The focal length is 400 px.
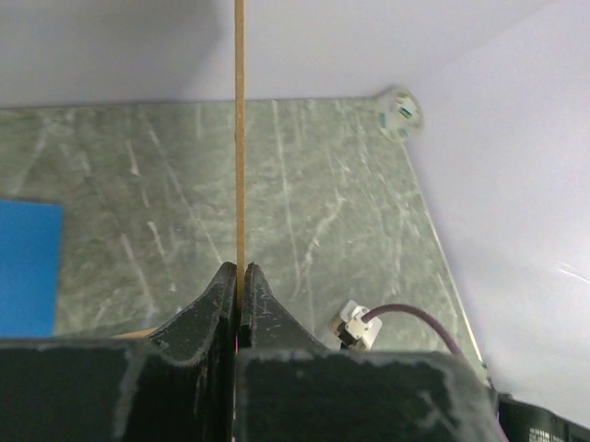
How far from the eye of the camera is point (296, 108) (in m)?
0.71

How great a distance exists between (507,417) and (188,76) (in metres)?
0.51

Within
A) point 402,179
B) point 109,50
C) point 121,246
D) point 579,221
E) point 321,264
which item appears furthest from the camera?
point 402,179

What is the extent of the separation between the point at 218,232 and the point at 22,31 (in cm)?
31.5

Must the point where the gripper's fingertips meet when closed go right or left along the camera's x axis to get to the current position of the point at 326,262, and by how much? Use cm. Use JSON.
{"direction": "right", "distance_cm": 7.0}

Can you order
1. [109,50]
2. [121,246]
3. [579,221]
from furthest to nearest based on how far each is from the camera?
[579,221] → [121,246] → [109,50]

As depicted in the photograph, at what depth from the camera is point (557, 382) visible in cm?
82.6

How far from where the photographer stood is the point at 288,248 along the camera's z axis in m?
0.62

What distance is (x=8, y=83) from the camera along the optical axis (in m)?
0.38

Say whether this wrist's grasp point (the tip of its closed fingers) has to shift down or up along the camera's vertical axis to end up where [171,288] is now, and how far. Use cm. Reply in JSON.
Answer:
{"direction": "down", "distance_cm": 6.6}

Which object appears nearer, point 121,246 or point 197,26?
point 197,26

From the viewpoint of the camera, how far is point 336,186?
0.72m

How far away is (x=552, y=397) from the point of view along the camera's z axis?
0.84m

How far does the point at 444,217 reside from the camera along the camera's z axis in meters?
0.92

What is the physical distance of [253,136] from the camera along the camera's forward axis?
2.070ft

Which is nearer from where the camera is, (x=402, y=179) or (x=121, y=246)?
(x=121, y=246)

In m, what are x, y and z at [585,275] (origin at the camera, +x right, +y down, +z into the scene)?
(0.518, 0.098, 0.752)

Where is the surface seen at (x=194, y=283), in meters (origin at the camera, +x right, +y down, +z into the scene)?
(-0.130, 0.080, 0.505)

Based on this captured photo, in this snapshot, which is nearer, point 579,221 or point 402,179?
point 579,221

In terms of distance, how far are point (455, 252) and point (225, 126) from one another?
23.67 inches

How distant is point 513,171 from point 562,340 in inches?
13.27

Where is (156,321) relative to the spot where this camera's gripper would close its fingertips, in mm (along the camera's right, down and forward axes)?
(-147, 102, 312)

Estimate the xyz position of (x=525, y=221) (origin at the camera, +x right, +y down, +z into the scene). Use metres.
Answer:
(0.443, 0.001, 0.802)

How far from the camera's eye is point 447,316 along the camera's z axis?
0.83 metres

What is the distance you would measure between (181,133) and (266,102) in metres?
0.18

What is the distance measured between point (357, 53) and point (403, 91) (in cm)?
28.2

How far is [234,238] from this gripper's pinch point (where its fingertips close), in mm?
418
